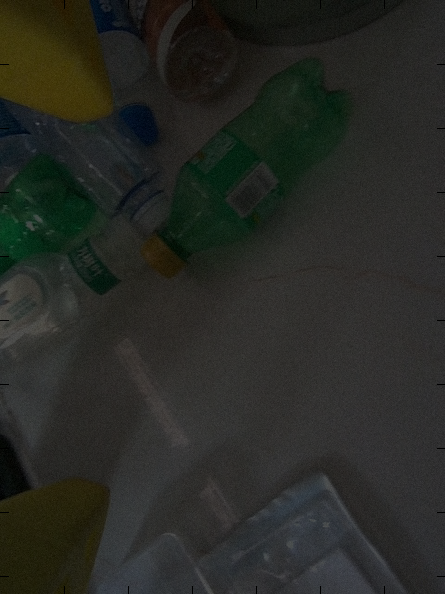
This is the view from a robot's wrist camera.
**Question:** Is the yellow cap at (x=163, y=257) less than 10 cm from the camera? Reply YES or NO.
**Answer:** NO

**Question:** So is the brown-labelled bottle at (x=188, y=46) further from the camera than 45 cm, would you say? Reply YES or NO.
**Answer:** NO

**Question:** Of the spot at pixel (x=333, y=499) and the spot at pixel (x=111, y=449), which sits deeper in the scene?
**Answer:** The spot at pixel (x=111, y=449)

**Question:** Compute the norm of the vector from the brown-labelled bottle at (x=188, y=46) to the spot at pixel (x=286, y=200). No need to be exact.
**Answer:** 12 cm

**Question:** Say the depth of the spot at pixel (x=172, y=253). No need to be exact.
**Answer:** 24 cm

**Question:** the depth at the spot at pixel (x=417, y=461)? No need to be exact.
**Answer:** 21 cm

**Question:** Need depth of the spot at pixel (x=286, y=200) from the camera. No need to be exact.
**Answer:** 26 cm

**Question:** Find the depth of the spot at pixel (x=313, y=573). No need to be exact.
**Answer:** 21 cm

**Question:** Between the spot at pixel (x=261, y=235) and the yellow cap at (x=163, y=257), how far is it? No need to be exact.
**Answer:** 7 cm

